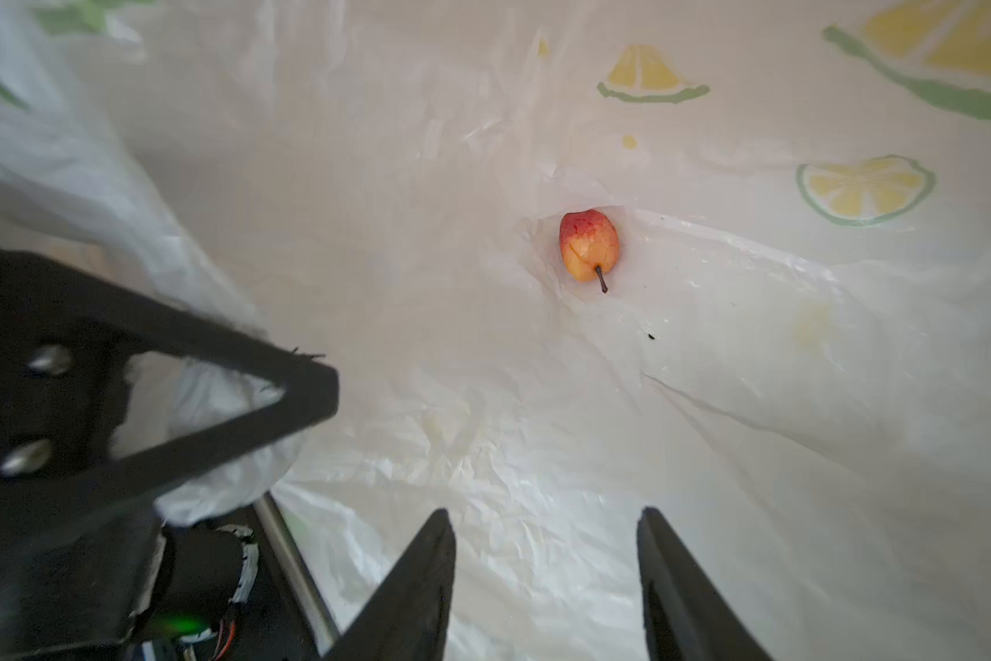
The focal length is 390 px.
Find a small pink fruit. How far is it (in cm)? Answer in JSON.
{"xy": [588, 234], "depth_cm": 31.1}
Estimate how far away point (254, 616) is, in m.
0.285
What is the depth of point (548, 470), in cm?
27.9
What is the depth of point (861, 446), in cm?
23.2
